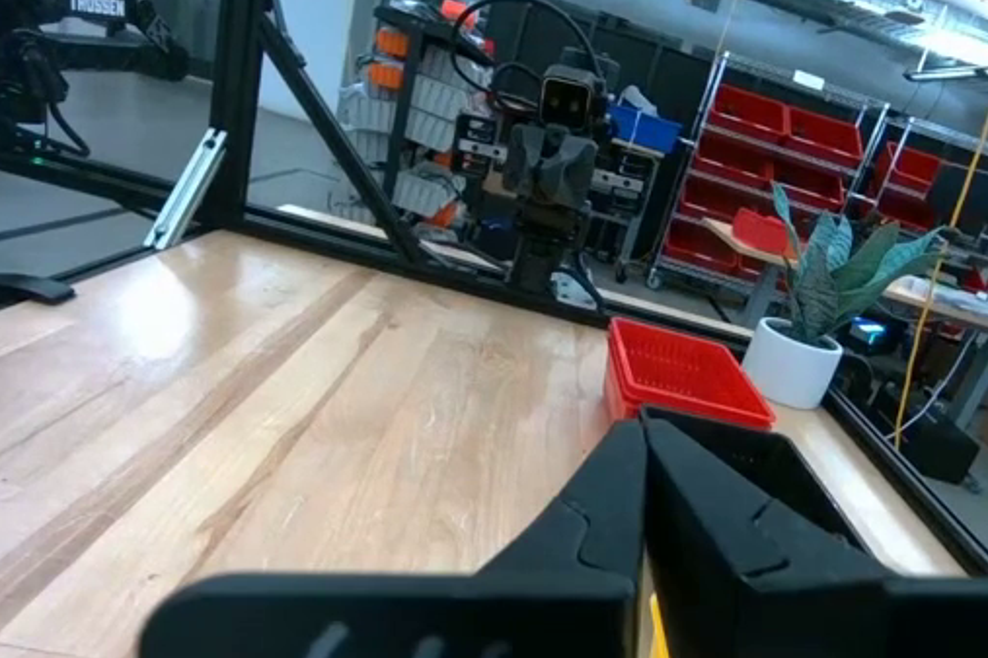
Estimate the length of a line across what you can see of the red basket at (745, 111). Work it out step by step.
Real size ≈ 48.1 cm
Edge pixels: (713, 102), (789, 127)
Size in the image = √((789 - 713)² + (127 - 102)²) = 80 px
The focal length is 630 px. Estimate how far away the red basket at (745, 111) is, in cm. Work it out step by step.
Depth = focal length · real size / size in the image = 630 · 48.1 / 80 = 378.8 cm
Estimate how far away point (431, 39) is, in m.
2.441
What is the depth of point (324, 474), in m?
0.365
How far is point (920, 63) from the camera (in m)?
4.345
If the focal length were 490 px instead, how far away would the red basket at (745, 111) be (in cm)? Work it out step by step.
Depth = focal length · real size / size in the image = 490 · 48.1 / 80 = 294.6 cm
